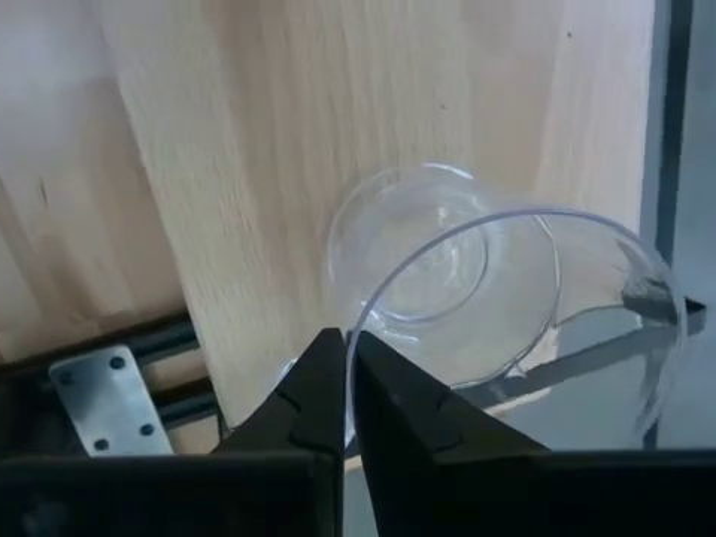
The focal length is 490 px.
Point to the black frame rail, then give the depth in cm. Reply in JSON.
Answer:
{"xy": [188, 404], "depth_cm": 32.3}

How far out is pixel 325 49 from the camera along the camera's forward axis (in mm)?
158

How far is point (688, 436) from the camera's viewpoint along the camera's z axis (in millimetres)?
2109

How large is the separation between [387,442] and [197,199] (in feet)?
0.362

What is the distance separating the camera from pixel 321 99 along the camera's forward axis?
16.2 centimetres

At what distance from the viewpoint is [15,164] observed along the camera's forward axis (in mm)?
257

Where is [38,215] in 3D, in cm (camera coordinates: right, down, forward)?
(-18.9, -3.1, 27.0)

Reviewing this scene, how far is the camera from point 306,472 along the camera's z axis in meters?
0.035

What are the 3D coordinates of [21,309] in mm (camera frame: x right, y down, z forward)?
(-209, 26, 283)

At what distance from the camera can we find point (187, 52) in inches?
5.64

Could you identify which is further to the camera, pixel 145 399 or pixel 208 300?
pixel 145 399

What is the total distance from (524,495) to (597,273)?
201mm

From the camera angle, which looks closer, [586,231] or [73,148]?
[586,231]

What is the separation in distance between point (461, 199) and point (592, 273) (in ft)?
0.241

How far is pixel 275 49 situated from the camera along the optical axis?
15.2cm

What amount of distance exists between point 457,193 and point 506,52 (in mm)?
52

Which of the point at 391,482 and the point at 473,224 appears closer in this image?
the point at 391,482

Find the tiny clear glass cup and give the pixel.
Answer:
(492,300)

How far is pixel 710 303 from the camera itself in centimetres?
188.4
